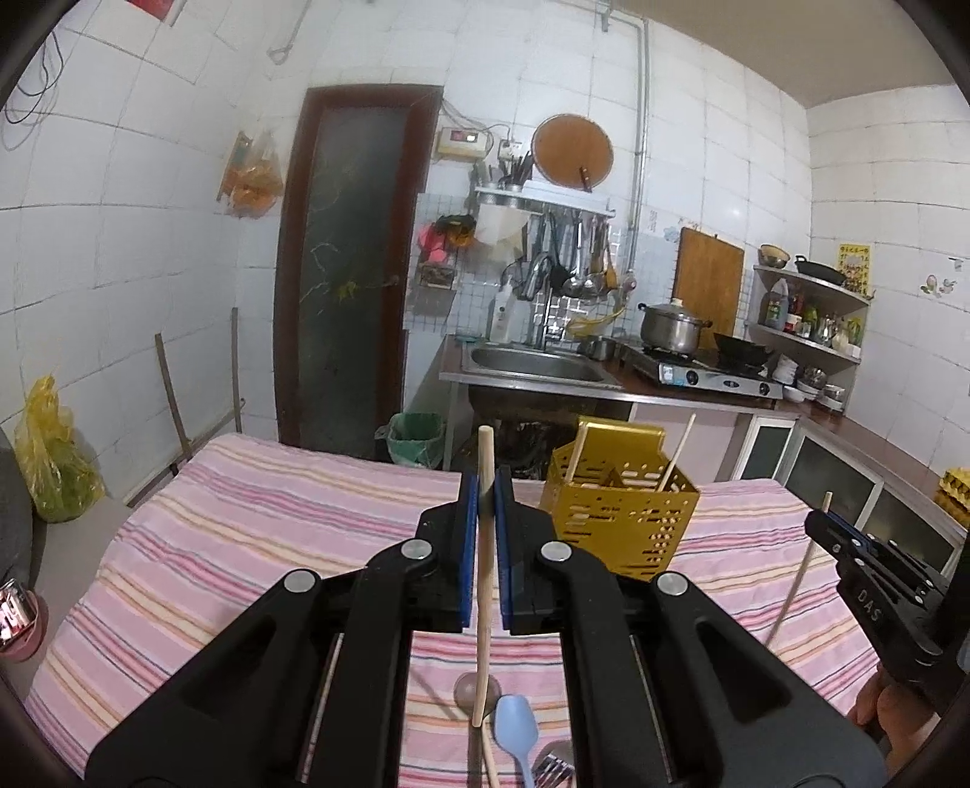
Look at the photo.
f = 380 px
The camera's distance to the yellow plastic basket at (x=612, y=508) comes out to 32.7 centimeters.
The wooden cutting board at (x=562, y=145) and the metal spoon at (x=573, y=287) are 65.4 centimeters apart.
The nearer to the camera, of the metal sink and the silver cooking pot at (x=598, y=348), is the metal sink.
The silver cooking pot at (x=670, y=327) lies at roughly 124.6 centimeters from the camera.
